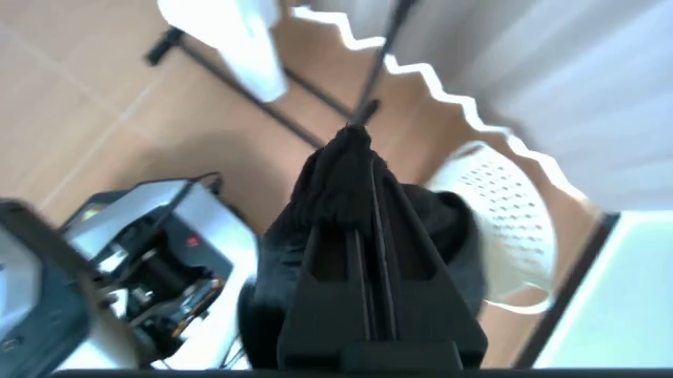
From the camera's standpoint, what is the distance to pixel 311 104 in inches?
50.18

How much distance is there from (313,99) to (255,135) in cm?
25.7

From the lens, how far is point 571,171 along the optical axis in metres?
1.207

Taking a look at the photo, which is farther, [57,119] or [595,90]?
[57,119]

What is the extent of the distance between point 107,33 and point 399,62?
107.8 cm

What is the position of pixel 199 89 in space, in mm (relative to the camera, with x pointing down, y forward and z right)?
(-359, 1246, -489)

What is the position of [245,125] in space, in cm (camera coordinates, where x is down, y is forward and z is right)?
(-22.8, 124.7, -31.9)

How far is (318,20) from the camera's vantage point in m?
1.318

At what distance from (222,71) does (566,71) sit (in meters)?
1.086

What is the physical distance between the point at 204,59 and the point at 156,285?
81.3 centimetres

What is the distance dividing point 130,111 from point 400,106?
0.980m

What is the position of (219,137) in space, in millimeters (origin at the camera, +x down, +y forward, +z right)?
(-184, 1232, -410)

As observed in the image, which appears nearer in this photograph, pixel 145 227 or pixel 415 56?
pixel 145 227

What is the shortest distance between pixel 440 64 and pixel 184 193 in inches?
36.35

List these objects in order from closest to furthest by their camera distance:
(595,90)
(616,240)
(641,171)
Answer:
1. (595,90)
2. (641,171)
3. (616,240)

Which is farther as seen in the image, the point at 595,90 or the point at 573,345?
the point at 573,345

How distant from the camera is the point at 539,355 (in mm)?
1151

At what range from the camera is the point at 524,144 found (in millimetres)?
1247

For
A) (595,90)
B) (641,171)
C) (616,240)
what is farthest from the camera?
(616,240)

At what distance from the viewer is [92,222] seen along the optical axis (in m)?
0.934

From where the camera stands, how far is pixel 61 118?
1.191 meters

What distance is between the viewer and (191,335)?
916 millimetres

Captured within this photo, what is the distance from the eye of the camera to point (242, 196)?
1215mm
